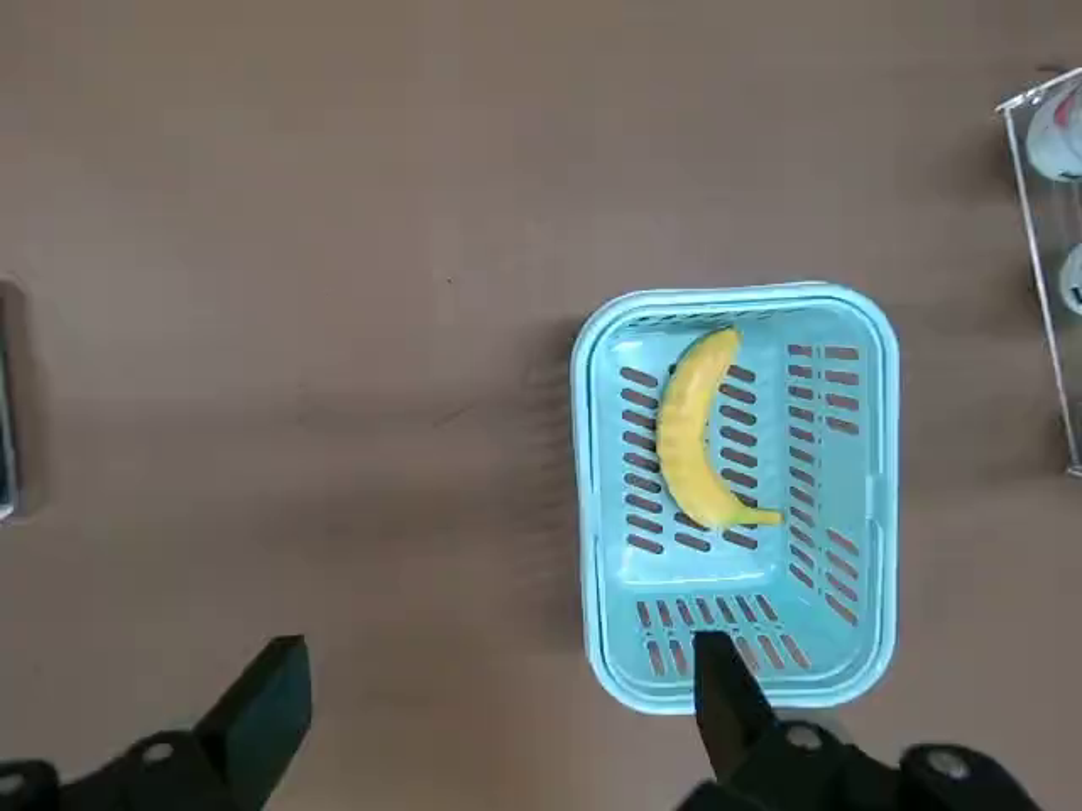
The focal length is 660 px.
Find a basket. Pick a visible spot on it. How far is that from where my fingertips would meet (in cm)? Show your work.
Where the fingertips would meet: at (507, 637), depth ≈ 15.6 cm
Basket: at (802, 435), depth ≈ 50.9 cm
Forward = object depth - fingertip depth = 50.9 - 15.6 = 35.3 cm
Right of the fingertips ≈ 21.0 cm
Down from the fingertips ≈ -3.4 cm
Straight-line distance = √(forward² + right² + down²) = √(35.3² + 21.0² + (-3.4)²) = 41.2 cm
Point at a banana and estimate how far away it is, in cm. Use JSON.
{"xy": [700, 490], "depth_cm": 52.6}
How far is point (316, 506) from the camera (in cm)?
56.0
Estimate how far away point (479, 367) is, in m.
0.542
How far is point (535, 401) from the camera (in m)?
0.545
